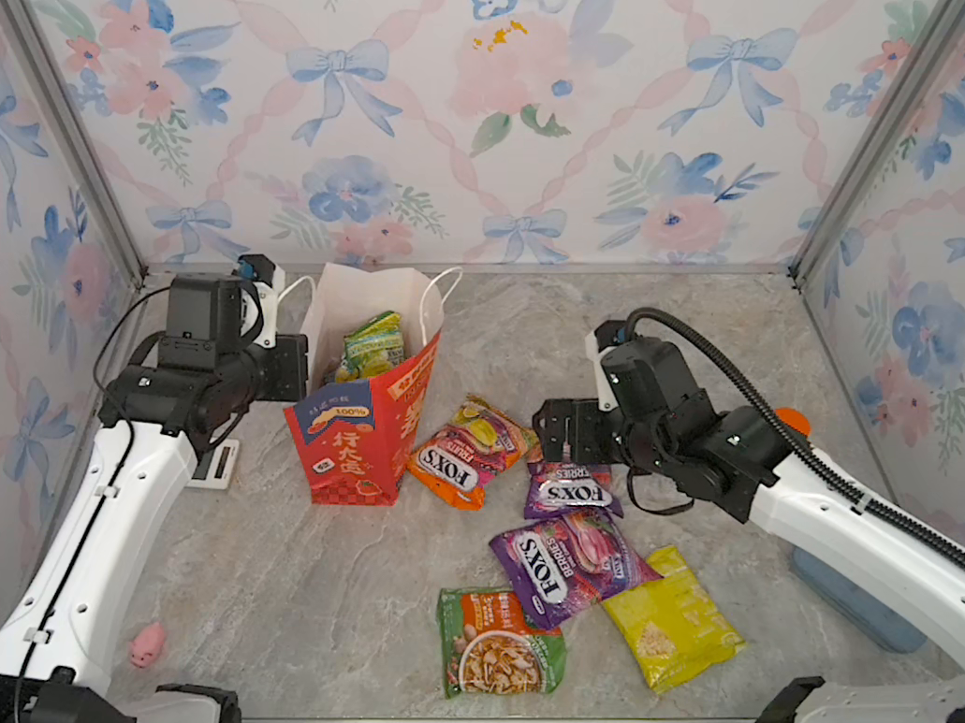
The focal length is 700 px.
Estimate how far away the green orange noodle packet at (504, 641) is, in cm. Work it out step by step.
Opposite edges: (440, 641), (567, 641)
True size ≈ 15.2 cm
Size in the image = 567 - 440 = 127 px
Distance from the camera = focal length * true size / size in the image = 700 * 15.2 / 127 = 83.8 cm
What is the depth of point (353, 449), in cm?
87.0
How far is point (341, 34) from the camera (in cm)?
95.3
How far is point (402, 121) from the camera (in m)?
1.050
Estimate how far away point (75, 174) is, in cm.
106.6
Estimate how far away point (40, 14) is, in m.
0.916
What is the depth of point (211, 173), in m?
1.115
